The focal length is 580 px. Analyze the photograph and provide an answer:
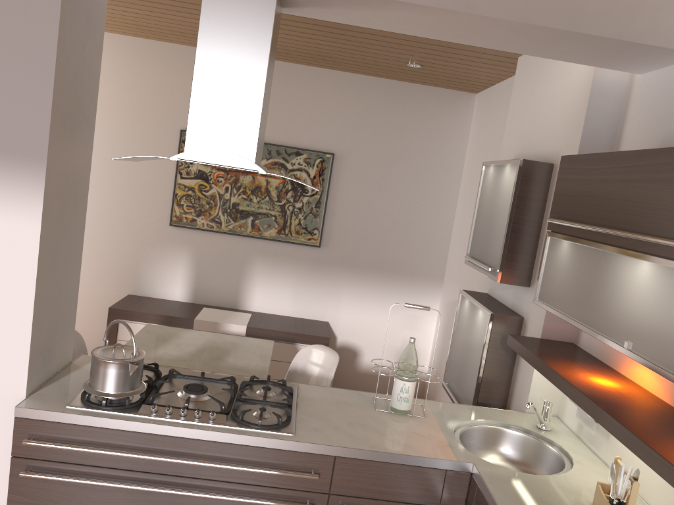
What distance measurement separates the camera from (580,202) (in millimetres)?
2077

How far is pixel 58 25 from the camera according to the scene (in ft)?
6.19

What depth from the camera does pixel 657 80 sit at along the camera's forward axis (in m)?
2.26

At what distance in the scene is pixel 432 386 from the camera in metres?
4.92

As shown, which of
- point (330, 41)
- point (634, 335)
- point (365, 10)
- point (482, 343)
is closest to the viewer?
point (634, 335)

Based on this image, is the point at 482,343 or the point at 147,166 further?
the point at 147,166

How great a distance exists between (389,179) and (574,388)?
10.4 feet

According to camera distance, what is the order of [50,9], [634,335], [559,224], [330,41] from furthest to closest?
1. [330,41]
2. [559,224]
3. [50,9]
4. [634,335]

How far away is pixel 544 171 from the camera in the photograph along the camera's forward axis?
2.75 meters

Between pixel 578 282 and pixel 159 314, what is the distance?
3293 mm

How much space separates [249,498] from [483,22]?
72.2 inches

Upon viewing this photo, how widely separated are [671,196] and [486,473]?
42.6 inches

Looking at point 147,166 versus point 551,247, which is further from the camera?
point 147,166

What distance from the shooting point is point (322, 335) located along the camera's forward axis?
4.58 m

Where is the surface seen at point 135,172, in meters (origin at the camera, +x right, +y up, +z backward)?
(-1.66, 0.66, -4.83)

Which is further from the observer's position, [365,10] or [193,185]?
[193,185]

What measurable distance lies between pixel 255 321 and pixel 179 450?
2.68 m

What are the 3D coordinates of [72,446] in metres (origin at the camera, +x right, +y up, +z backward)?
(-0.89, -0.65, -1.96)

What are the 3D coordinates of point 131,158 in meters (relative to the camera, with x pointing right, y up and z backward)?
(-0.73, 0.33, -2.07)

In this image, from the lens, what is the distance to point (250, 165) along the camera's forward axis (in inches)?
80.2

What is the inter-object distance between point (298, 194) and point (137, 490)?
125 inches

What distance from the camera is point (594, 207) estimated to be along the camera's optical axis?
1.98m

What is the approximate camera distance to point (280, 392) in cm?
244
